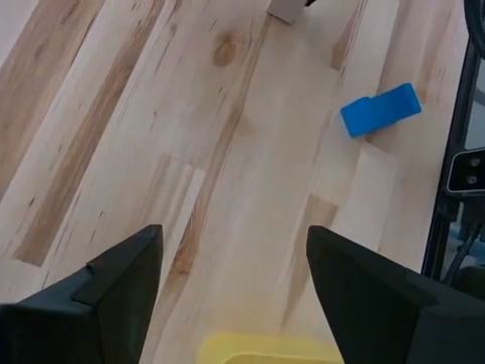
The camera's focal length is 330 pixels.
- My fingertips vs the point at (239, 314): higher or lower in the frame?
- higher
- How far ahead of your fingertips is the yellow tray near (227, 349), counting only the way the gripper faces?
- approximately 8.1 centimetres
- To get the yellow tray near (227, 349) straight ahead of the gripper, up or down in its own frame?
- down
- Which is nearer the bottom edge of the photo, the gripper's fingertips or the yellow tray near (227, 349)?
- the yellow tray near (227, 349)
